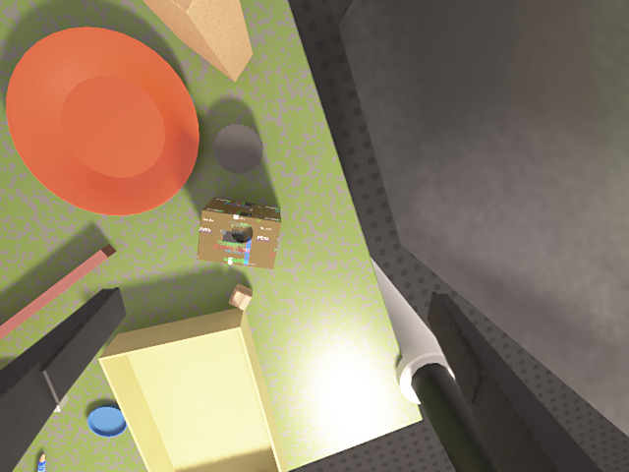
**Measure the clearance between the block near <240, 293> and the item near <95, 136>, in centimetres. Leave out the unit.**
13

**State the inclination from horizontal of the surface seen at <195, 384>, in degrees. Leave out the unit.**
0

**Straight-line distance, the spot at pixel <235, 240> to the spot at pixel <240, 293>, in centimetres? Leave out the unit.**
10

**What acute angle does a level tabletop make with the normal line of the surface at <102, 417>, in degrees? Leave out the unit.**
90

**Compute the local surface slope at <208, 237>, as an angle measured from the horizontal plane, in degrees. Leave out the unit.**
0

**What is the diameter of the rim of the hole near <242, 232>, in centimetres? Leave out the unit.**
2

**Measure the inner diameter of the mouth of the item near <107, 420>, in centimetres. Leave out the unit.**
5

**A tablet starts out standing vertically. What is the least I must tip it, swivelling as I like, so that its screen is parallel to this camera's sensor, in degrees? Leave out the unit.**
72

